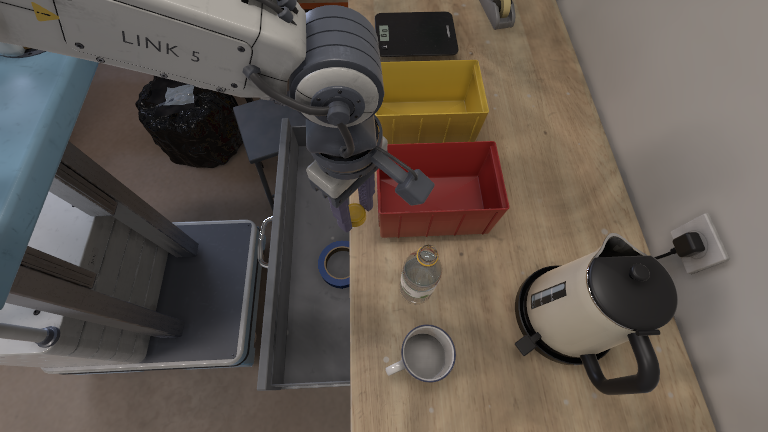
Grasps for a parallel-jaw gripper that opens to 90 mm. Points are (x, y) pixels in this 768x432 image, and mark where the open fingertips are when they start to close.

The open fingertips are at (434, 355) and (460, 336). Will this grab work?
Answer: Yes

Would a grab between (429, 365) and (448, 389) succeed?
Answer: Yes

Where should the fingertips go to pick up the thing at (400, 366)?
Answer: [[404, 376], [419, 323]]

